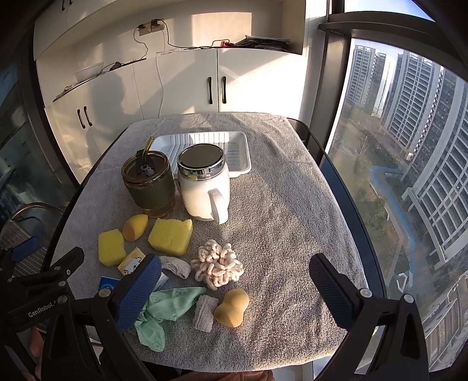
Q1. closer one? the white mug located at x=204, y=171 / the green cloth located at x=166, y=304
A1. The green cloth is closest.

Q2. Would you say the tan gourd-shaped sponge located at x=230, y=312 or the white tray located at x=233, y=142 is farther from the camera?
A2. The white tray is more distant.

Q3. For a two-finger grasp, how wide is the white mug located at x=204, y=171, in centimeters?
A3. 8.2 cm wide.

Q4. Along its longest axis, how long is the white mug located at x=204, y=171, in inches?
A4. Roughly 5.3 in at its longest.

